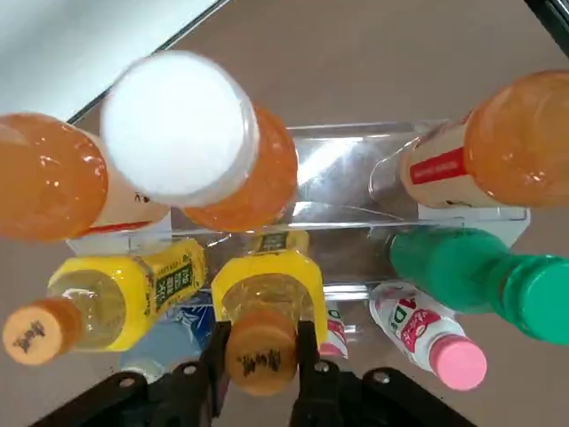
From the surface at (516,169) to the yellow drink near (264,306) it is 5.1 inches.
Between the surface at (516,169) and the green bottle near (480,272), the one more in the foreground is the surface at (516,169).
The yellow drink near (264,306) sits 5.8 inches from the camera.
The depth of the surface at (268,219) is 6.4 inches.
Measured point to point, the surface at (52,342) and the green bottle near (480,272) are 9.6 inches apart.
